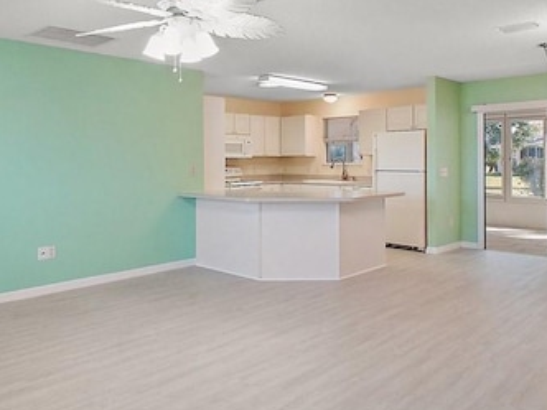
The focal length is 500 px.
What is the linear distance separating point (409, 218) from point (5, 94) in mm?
5473

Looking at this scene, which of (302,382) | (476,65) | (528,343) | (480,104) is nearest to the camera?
(302,382)

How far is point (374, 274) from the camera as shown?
586 cm

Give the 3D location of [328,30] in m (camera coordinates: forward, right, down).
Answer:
(4.30, 0.49, -1.56)

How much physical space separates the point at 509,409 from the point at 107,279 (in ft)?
13.4

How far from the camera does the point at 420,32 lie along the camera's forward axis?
172 inches

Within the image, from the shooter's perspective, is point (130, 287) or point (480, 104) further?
point (480, 104)

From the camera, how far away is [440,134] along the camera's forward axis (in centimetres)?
704

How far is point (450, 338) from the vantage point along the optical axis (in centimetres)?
378

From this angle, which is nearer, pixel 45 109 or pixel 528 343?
pixel 528 343

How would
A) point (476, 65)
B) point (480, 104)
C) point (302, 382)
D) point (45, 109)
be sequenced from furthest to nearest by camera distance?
1. point (480, 104)
2. point (476, 65)
3. point (45, 109)
4. point (302, 382)

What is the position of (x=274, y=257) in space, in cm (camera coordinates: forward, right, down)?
(557, 0, 56)

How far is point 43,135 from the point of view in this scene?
485 cm

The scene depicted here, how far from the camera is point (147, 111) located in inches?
225

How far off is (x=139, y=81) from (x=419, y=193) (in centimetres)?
422

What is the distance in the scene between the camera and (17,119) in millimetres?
4654

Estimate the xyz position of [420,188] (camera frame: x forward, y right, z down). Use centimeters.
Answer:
(729, 213, -26)

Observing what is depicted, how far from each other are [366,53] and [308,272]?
246 cm

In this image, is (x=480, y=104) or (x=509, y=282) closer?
(x=509, y=282)

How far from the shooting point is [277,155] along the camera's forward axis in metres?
9.50

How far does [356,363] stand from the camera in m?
3.34

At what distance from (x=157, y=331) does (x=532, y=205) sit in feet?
25.1

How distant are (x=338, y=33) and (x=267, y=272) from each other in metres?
2.64
